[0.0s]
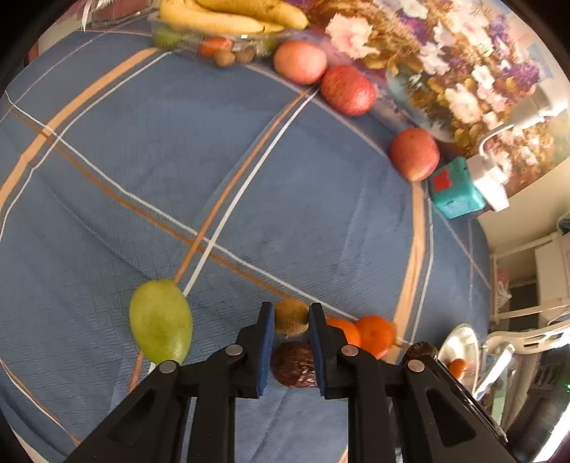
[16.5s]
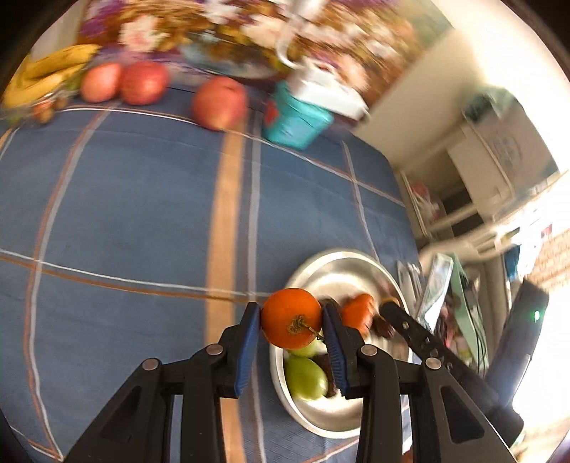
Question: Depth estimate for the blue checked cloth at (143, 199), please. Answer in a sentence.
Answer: In camera coordinates, the blue checked cloth at (143, 199) has a depth of 18.1 centimetres.

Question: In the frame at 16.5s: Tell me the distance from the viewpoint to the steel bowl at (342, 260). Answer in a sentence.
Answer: The z-distance from the camera to the steel bowl at (342, 260) is 25.9 centimetres.

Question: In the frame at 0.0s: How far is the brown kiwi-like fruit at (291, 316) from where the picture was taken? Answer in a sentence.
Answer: The z-distance from the camera to the brown kiwi-like fruit at (291, 316) is 11.4 centimetres.

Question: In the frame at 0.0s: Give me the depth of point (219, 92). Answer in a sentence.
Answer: The z-distance from the camera to point (219, 92) is 17.4 centimetres.

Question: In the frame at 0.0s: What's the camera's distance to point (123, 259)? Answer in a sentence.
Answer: Seen from the camera, point (123, 259) lies at a depth of 11.4 centimetres.

